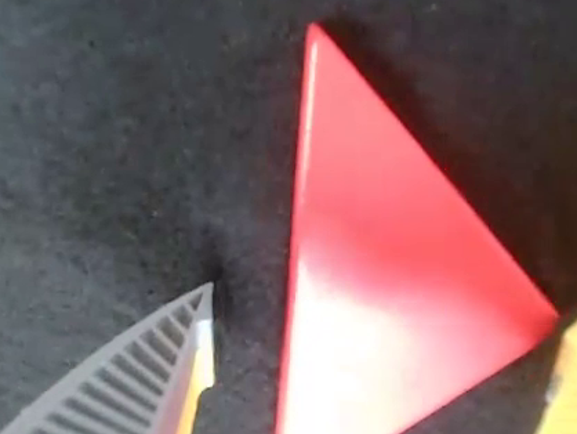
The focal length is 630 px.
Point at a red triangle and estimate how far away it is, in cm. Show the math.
Location: (378, 214)
Edge pixels: (289, 266), (535, 285)
Apparent size = sqrt((535 - 289)**2 + (285 - 266)**2) = 247 px
True size ~ 4.3 cm
Distance from the camera = focal length * true size / apparent size = 630 * 4.3 / 247 = 11.0 cm
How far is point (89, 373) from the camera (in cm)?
9.6
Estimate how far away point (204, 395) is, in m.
0.119
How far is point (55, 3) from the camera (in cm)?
9.2
